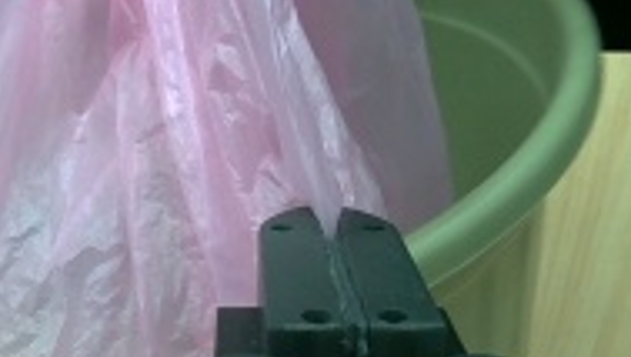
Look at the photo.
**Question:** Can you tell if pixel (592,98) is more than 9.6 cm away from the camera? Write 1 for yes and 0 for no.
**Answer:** 1

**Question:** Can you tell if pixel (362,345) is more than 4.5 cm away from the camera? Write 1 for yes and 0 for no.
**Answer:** 1

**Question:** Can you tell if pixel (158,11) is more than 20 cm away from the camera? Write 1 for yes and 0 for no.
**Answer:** 0

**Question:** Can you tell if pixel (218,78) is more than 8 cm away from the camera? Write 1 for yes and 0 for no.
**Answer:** 1

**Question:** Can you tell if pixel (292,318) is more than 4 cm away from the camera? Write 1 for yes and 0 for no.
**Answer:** 1

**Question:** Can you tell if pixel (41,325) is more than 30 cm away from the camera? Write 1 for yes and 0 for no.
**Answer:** 0

